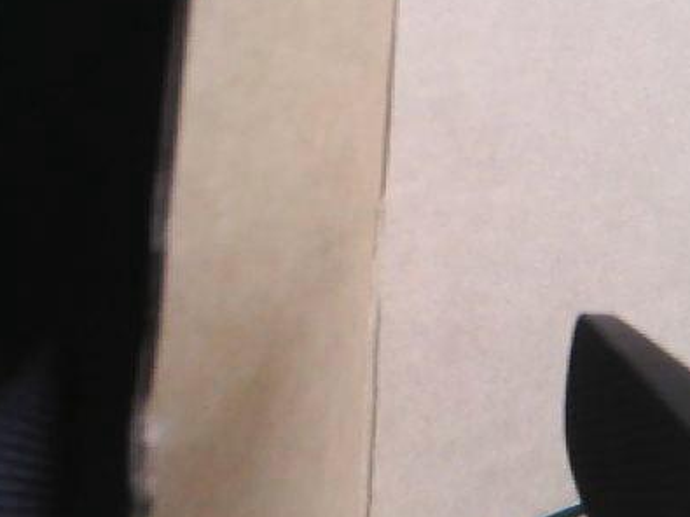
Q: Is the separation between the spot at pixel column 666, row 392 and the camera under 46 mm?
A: no
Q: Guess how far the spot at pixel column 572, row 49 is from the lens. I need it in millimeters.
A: 218 mm
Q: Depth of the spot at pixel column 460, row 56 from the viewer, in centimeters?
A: 19.8 cm
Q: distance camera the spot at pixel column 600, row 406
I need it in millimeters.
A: 111 mm
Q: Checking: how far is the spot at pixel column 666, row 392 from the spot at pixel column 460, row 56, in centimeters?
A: 11.8 cm
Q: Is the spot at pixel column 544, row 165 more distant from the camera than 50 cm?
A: no
